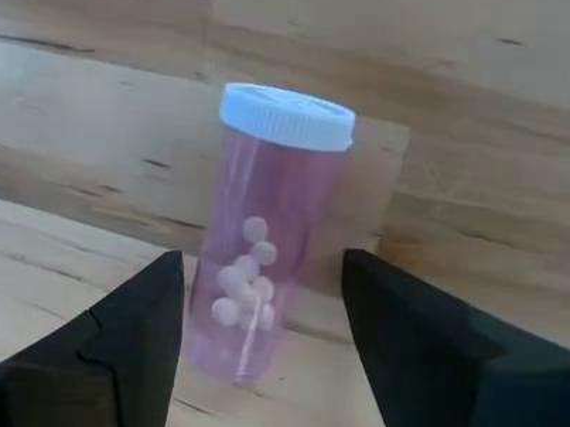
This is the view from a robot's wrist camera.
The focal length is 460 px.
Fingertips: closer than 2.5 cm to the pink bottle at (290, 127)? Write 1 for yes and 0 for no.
0
